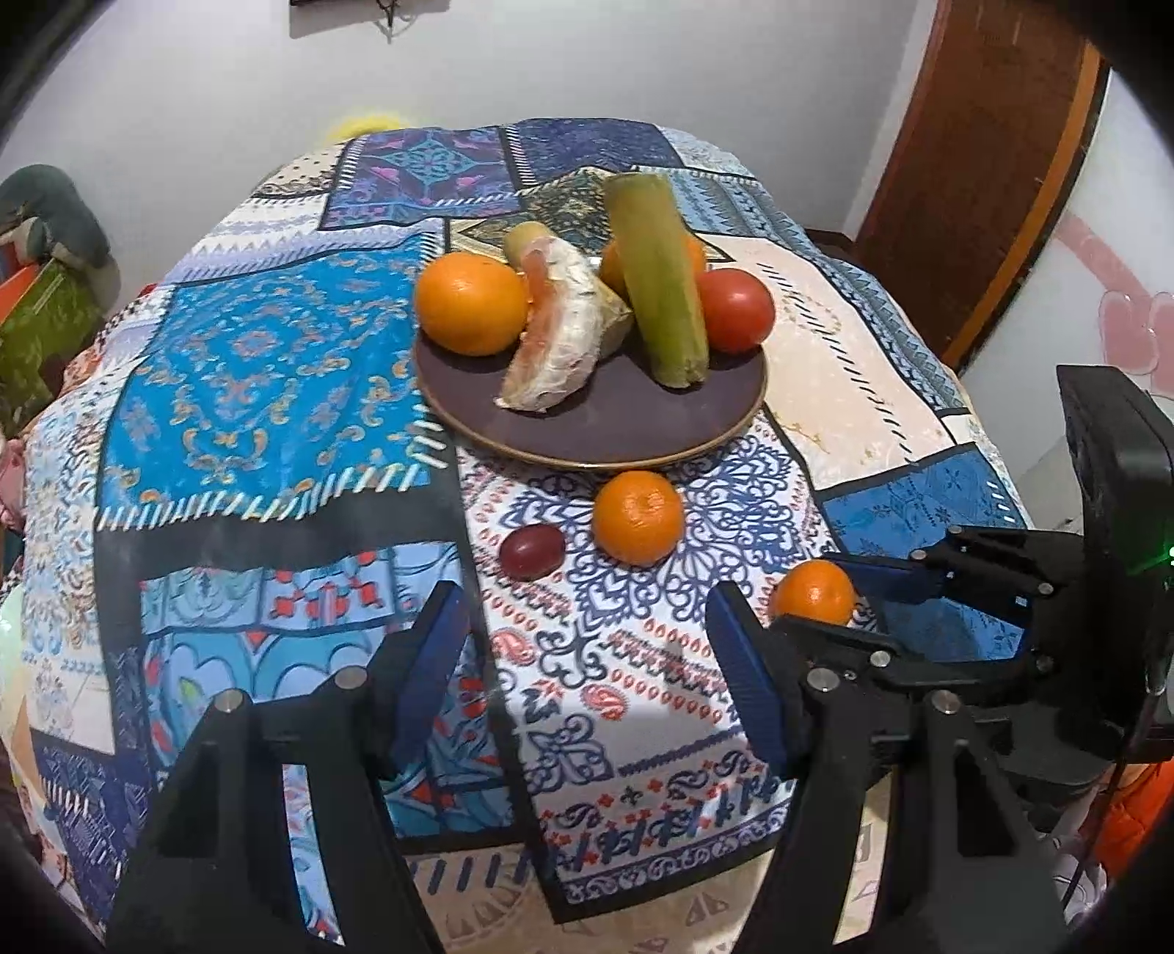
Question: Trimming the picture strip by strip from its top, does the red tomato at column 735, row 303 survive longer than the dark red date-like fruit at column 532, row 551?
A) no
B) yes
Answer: A)

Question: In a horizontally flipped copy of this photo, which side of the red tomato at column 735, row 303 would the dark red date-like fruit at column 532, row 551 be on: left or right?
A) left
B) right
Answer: B)

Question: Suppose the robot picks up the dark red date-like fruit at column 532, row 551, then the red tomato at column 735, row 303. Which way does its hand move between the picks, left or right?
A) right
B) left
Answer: A)

